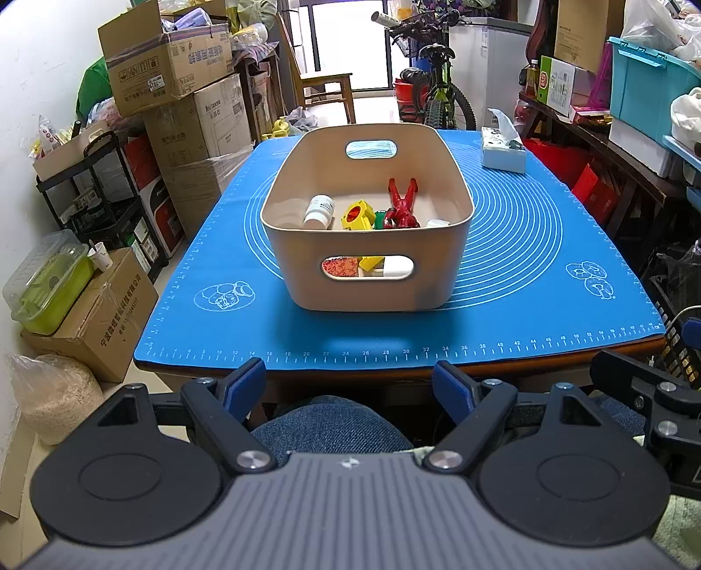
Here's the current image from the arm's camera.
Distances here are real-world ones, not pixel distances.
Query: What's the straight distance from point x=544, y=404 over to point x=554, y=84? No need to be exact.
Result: About 140 cm
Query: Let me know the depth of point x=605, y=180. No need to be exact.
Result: About 83 cm
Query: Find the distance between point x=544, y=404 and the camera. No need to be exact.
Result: About 8 cm
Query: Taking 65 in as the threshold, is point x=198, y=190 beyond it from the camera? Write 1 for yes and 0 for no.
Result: 0
